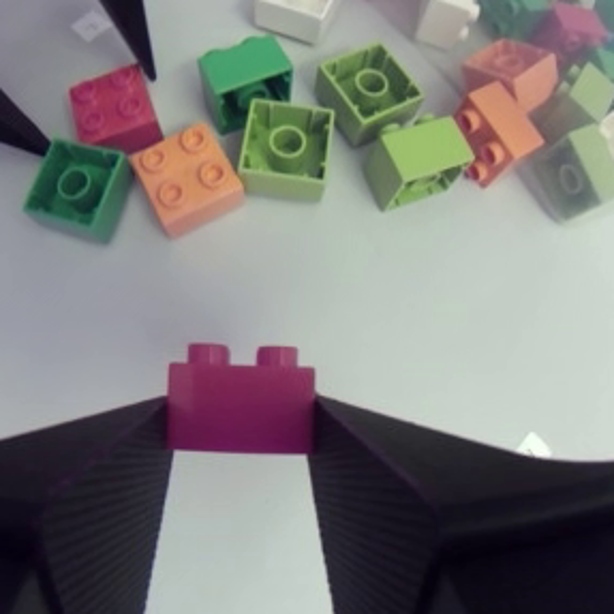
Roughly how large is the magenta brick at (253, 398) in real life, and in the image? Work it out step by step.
Actual size ≈ 3.0 cm
Edge pixels: (166, 396), (316, 401)
Size in the image = sqrt((316 - 166)^2 + (401 - 396)^2) = 150 px
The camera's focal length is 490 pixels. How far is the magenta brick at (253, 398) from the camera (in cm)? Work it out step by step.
Distance from the camera = focal length * actual size / size in the image = 490 * 3.0 / 150 = 9.8 cm
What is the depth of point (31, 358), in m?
0.177
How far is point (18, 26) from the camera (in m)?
0.217
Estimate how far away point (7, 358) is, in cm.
17.8
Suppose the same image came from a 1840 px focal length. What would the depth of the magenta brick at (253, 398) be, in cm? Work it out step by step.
Distance from the camera = focal length * actual size / size in the image = 1840 * 3.0 / 150 = 36.8 cm
